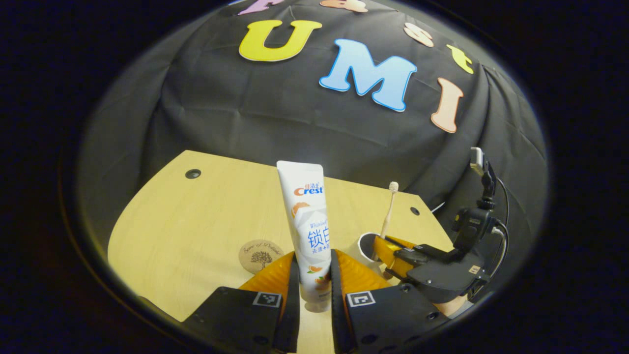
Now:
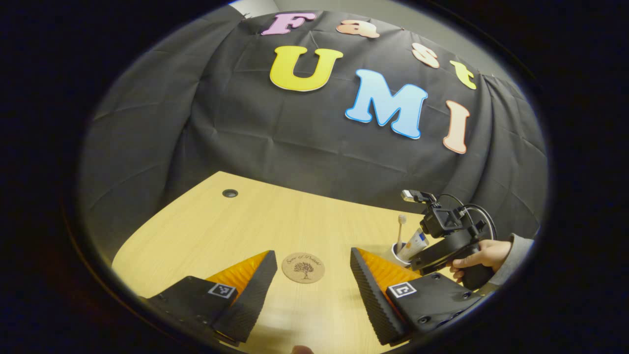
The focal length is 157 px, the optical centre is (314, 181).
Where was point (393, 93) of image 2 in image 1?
[376, 63]
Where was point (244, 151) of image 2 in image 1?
[211, 127]
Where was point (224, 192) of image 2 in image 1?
[187, 173]
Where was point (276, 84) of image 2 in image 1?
[245, 56]
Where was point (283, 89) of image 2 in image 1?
[252, 60]
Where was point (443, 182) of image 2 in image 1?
[427, 160]
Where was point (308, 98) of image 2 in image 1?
[279, 68]
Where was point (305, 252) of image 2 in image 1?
[265, 240]
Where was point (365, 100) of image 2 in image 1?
[343, 68]
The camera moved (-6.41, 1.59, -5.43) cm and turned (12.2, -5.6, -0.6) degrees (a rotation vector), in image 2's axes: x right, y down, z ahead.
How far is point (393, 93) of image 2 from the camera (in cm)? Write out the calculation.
Match in image 1: (376, 63)
Lens distortion: too large to triangulate
Depth ≈ 61.8 cm
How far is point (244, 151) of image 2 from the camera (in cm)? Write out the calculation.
Match in image 1: (211, 127)
Lens distortion: too large to triangulate
Depth ≈ 72.1 cm
